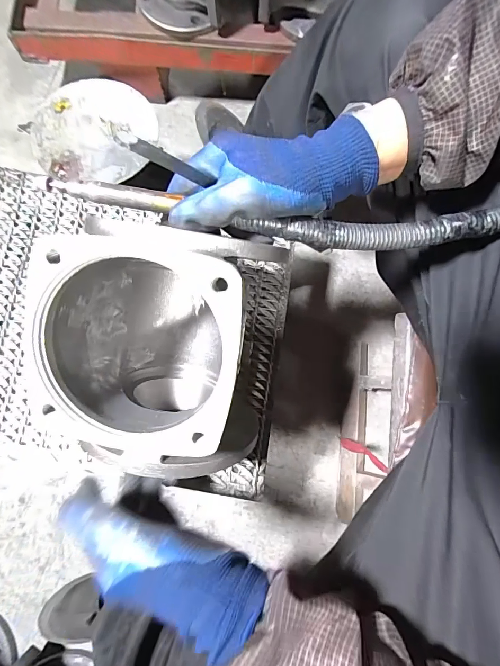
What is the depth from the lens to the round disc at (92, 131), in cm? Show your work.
Edges: (28, 131), (159, 131)
Physical size across the line of sight ≈ 17.8 cm
Apparent size = 159 - 28 = 131 px
Focal length ≈ 350 px
Depth = focal length · physical size / apparent size = 350 · 17.8 / 131 = 47.6 cm
